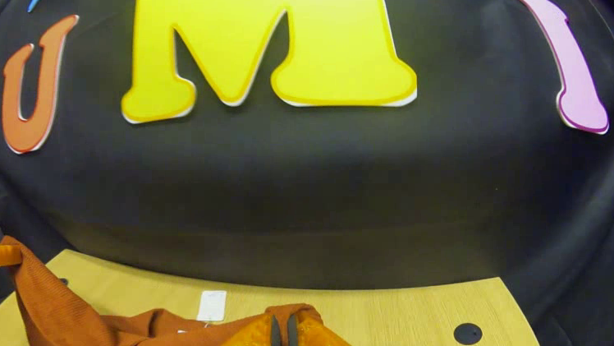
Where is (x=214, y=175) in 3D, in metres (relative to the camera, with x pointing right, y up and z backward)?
(-0.114, -0.002, -0.313)

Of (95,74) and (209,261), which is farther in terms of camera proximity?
(209,261)

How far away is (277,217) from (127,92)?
0.937 feet

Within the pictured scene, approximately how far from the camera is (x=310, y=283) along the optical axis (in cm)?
43.0

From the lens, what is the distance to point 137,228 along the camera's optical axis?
377 millimetres

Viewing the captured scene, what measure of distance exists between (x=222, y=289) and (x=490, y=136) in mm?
531

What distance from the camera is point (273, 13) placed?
0.782ft

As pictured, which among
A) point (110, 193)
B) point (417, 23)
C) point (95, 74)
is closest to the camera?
point (417, 23)

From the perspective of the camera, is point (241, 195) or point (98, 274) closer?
point (241, 195)

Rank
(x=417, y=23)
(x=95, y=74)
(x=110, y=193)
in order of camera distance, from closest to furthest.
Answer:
(x=417, y=23)
(x=95, y=74)
(x=110, y=193)

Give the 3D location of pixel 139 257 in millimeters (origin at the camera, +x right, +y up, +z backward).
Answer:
(-343, -192, -436)

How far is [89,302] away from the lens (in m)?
0.339

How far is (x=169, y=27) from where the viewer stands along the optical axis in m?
0.248

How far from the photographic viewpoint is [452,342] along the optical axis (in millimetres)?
290

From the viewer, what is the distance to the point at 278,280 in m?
0.432

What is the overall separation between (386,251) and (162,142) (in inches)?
14.24

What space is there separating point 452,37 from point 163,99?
357 millimetres

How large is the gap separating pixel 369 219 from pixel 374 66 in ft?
0.701

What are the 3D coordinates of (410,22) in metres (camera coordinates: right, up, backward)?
(0.118, 0.193, -0.233)

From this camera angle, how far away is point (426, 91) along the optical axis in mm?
258

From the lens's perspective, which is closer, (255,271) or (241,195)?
(241,195)

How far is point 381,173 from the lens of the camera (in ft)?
0.986

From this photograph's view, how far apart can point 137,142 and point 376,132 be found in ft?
0.997
